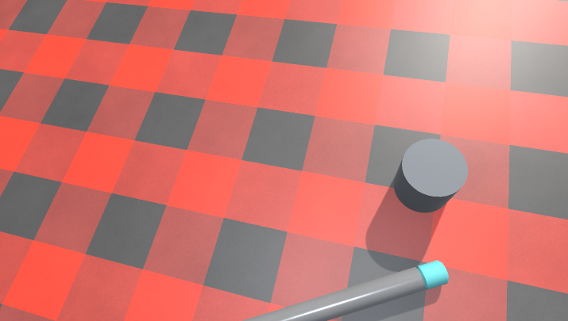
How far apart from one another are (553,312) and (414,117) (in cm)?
9.2

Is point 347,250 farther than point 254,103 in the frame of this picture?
No

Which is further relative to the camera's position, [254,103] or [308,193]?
[254,103]

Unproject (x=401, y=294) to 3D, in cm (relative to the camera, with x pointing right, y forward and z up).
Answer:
(4.4, 14.1, -5.0)

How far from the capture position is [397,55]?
0.191 meters

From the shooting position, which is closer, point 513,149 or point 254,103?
point 513,149

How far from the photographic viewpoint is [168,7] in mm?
224

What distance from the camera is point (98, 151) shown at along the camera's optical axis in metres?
0.190

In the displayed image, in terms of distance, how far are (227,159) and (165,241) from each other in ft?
0.152

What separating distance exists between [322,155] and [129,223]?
0.094 metres

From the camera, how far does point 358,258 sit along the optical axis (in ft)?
0.507

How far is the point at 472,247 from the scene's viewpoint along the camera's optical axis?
0.495 ft

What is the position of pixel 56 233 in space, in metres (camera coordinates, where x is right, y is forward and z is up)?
(-0.107, 0.176, -0.034)

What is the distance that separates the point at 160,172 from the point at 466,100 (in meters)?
0.150

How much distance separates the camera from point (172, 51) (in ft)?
0.690

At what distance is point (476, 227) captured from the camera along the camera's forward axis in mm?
154

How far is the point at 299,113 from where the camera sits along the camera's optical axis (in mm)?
184
